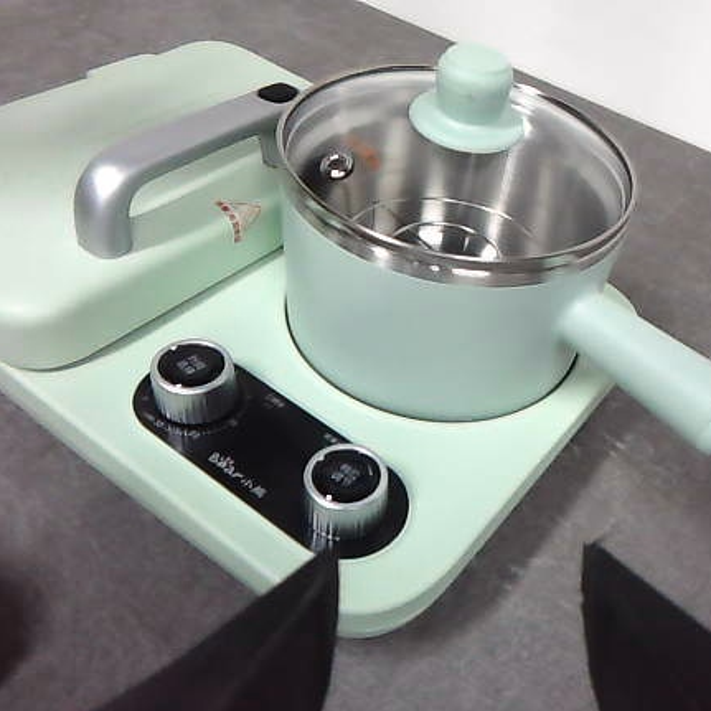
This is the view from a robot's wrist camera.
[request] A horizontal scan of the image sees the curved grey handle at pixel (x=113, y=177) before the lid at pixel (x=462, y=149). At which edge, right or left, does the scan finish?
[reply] Right
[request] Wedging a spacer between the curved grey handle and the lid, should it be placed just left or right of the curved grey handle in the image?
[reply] Right
